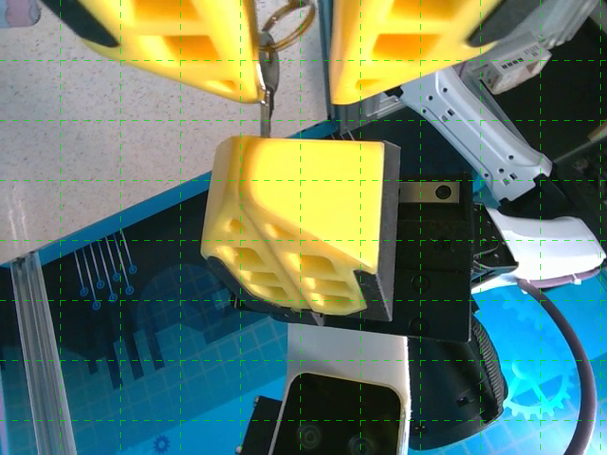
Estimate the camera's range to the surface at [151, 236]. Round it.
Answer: approximately 79 cm
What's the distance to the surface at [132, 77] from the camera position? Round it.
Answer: approximately 47 cm
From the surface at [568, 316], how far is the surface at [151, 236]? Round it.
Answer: approximately 82 cm
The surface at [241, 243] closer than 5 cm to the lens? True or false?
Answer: false
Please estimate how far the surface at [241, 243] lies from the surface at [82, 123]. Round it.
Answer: approximately 52 cm
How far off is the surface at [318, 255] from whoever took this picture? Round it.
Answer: approximately 9 cm
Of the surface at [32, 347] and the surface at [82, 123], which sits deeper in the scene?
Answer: the surface at [32, 347]
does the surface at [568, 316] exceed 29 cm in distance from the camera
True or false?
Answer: true
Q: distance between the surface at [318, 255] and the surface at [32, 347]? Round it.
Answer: approximately 85 cm
